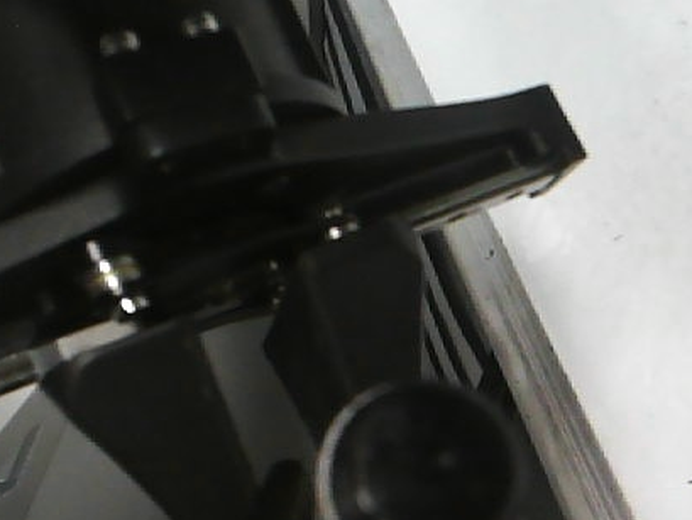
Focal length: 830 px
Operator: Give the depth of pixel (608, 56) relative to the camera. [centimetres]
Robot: It's about 30.8 cm away.
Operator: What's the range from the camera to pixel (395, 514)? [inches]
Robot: About 2.5 in.
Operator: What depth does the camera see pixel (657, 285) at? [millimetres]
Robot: Roughly 266 mm.
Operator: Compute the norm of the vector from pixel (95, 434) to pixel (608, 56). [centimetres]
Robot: Estimated: 25.1 cm.
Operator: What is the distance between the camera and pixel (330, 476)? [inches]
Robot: Approximately 2.6 in.
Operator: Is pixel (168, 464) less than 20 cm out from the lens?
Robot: yes
